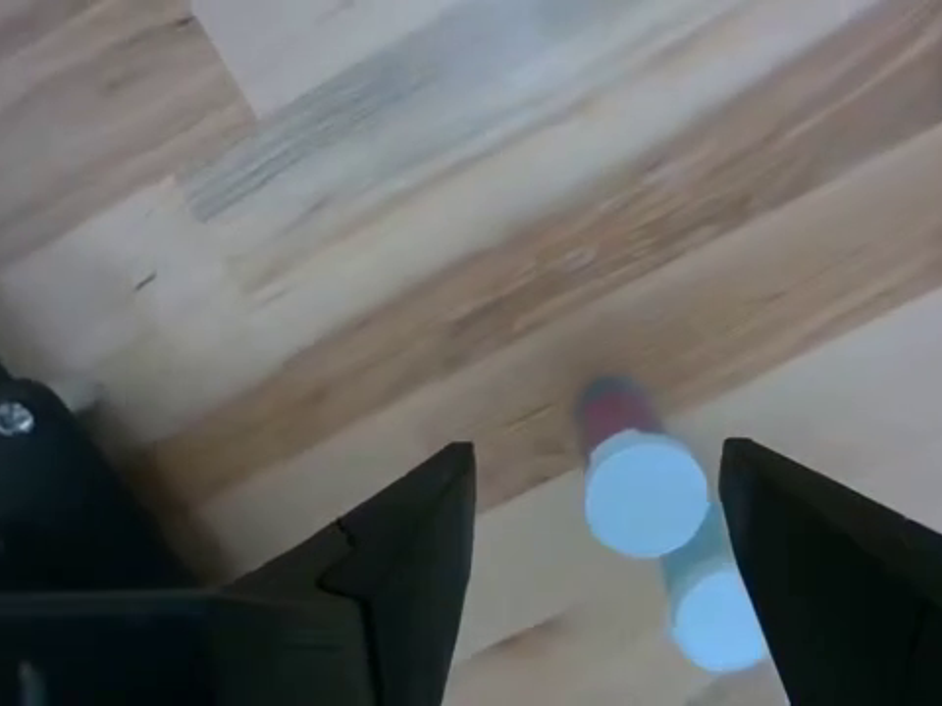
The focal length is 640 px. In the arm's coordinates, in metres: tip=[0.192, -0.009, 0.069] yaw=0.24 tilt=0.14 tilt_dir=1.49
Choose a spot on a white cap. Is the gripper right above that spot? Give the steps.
White cap: at (644, 477)
Spot straight below the gripper: (562, 364)
Offset right in the image ≈ 0.013 m
Offset up in the image ≈ -0.011 m
Image right, in the arm's axes = (cos(yaw), sin(yaw)) = (cos(0.24), sin(0.24)) = (0.971, 0.238)
Image up, in the arm's axes = (-sin(yaw), cos(yaw)) = (-0.238, 0.971)
Move = offset right × image right + offset up × image up = 0.013 × (0.971, 0.238) + (-0.011) × (-0.238, 0.971) = (0.015, -0.008) m
New position = tip + move = (0.192, -0.009) + (0.015, -0.008) = (0.207, -0.017) m
Distance to move = √(0.015² + (-0.008)²) = 0.017 m
Lined up (within 0.02 m)? 0.017 < 0.02, so yes
